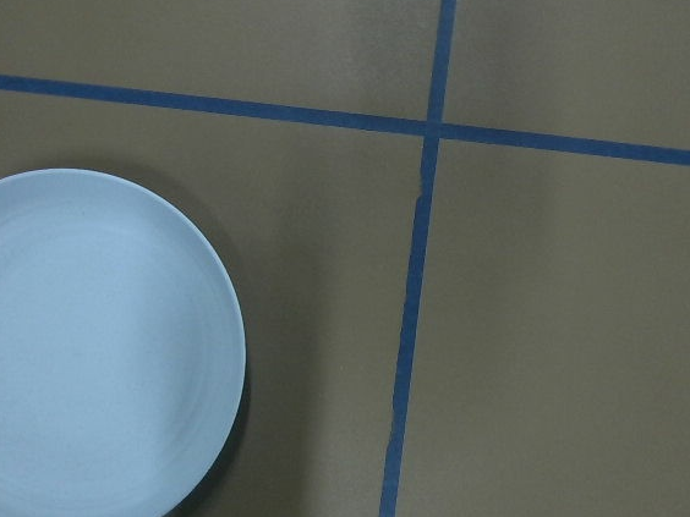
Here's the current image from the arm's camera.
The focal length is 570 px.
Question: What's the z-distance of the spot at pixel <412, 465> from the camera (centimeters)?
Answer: It's 35.6 cm away.

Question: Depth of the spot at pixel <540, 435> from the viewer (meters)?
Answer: Depth: 0.354 m.

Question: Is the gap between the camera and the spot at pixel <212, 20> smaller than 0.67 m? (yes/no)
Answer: yes

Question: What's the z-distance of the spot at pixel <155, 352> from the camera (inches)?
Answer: The spot at pixel <155, 352> sits about 14.4 in away.

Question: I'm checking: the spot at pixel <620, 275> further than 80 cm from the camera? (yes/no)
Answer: no

